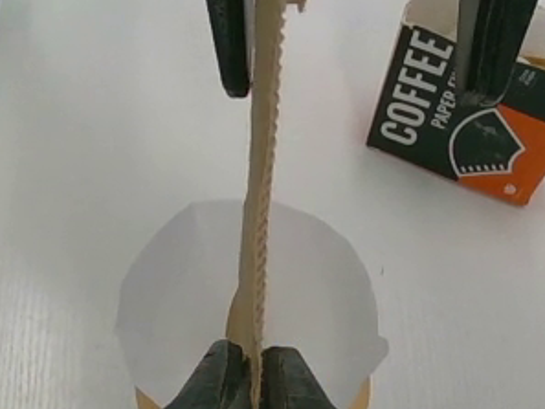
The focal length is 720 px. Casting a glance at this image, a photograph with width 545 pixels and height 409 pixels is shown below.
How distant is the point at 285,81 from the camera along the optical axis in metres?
0.604

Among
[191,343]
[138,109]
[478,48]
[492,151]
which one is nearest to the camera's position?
[478,48]

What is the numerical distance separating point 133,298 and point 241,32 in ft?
0.542

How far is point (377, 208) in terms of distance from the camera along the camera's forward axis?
547 mm

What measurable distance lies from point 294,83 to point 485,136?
0.166 meters

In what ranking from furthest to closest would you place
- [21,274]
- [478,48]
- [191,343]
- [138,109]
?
[138,109]
[21,274]
[191,343]
[478,48]

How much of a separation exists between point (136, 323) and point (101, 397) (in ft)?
0.628

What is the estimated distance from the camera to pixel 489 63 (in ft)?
0.491

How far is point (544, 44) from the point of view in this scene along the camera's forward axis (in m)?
0.468

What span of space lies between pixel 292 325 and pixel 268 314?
0.011 metres

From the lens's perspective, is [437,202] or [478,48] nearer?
[478,48]

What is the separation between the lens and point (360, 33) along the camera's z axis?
64.0 cm

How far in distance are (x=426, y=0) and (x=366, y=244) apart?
0.562 feet

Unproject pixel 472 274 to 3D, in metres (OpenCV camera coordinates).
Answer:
(0.146, 0.051, 0.524)

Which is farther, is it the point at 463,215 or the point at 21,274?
the point at 463,215

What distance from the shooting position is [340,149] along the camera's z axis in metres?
0.572

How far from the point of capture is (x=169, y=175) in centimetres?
54.5

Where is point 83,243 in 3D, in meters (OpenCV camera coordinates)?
(-0.134, 0.028, 0.508)

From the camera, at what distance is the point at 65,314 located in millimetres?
479

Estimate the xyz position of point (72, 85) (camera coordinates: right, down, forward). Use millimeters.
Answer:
(-159, -94, 582)

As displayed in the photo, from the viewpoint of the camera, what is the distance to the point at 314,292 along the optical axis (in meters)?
0.302

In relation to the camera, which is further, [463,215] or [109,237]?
[463,215]

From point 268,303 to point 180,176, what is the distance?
260 millimetres
